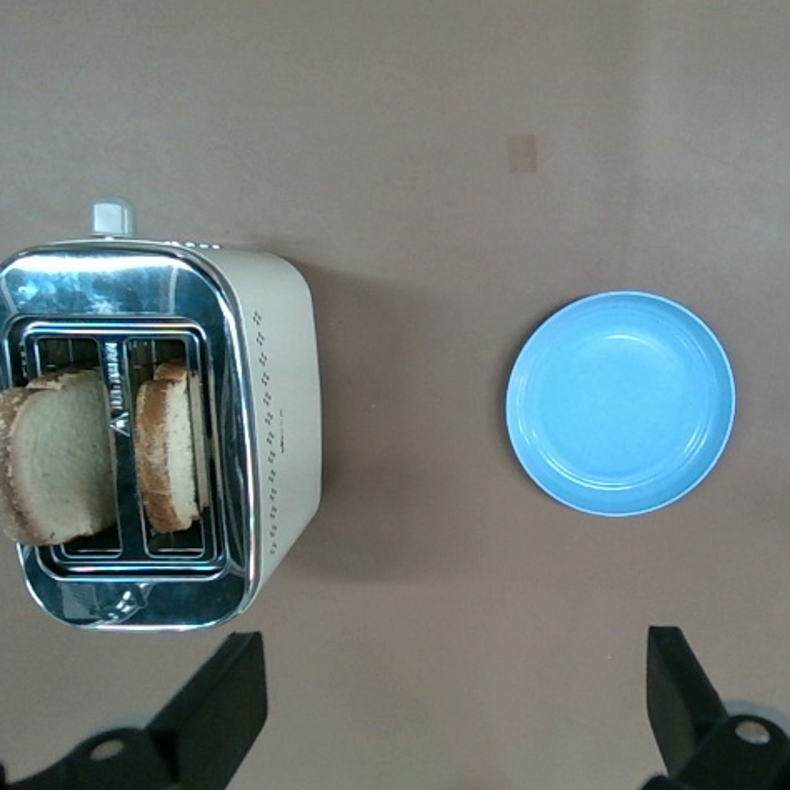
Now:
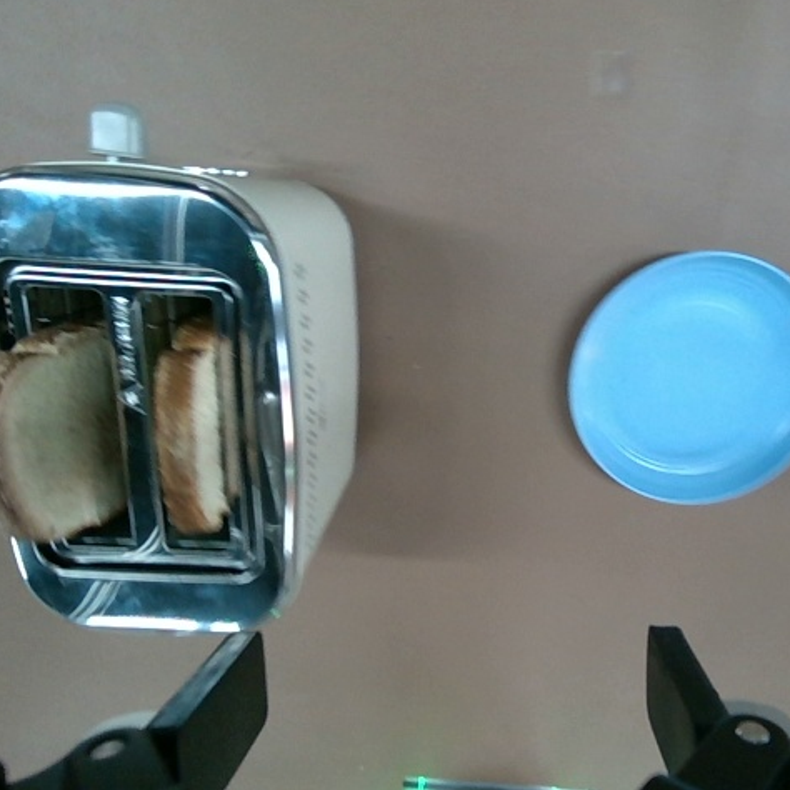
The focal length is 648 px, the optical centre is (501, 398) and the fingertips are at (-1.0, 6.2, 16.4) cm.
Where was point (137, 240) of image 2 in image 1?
[124, 297]
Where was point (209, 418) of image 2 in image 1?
[181, 435]
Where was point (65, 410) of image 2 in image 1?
[66, 436]
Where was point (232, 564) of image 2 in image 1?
[204, 567]
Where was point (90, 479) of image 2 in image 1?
[86, 495]
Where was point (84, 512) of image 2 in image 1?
[79, 522]
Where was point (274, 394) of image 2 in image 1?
[236, 418]
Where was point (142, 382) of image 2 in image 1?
[128, 410]
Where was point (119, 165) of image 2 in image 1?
[112, 241]
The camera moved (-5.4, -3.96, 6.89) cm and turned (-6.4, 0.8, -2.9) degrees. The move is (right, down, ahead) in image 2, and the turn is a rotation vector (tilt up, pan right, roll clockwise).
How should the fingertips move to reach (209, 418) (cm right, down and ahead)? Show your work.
Match in image 1: (181, 435)
Lens distortion: small
Without the rotation = (181, 435) rotated by (6.4, -0.8, 2.9) degrees = (170, 346)
Disparity in y = 346 - 418 = -72 px
Pixels from centre = 346 - 398 = -52 px
Depth = (focal length * move down - pixels from centre * move ahead) / disparity = (648 * (-3.96) - (-52) * 6.89) / (-72) = (-2566.08 - (-358.28)) / (-72) = -2207.8 / (-72) = 30.7 cm
Right of the camera = (x - centre x) * depth / focal length = (209 - 501) * 30.7 / 648 = -13.8 cm
Down from the camera = (y - centre y) * depth / focal length = (418 - 398) * 30.7 / 648 = 0.9 cm
From the fingertips = (right, down, depth) - fingertips = (-13.8, 0.9, 30.7) - (-1.0, 6.2, 16.4) = (-12.8, -5.3, 14.3) cm
Between the fingers? no
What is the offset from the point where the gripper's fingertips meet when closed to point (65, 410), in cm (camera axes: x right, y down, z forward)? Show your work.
Match in image 1: (66, 436)
Lens distortion: small
Without the rotation = (66, 436) rotated by (6.4, -0.8, 2.9) degrees = (52, 341)
Disparity in y = 341 - 410 = -69 px
Pixels from centre = 341 - 398 = -57 px
Depth = (focal length * move down - pixels from centre * move ahead) / disparity = (648 * (-3.96) - (-57) * 6.89) / (-69) = (-2566.08 - (-392.73)) / (-69) = -2173.35 / (-69) = 31.5 cm
Right of the camera: about -21.4 cm
Down from the camera: about 0.6 cm
From the fingertips = (right, down, depth) - fingertips = (-21.4, 0.6, 31.5) - (-1.0, 6.2, 16.4) = (-20.4, -5.6, 15.1) cm
Between the fingers? no
